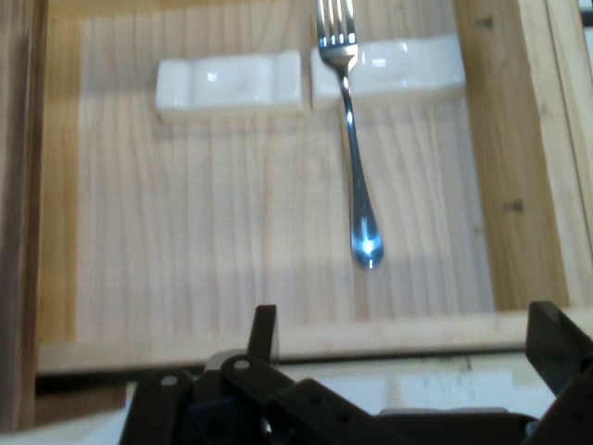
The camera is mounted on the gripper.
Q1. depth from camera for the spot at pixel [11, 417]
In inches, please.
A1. 10.7 inches

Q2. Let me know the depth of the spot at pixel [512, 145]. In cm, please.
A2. 33.3 centimetres

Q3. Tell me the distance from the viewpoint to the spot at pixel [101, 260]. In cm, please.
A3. 39.5 centimetres

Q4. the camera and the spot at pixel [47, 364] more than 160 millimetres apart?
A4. Yes

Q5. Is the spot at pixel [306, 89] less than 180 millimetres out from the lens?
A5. No

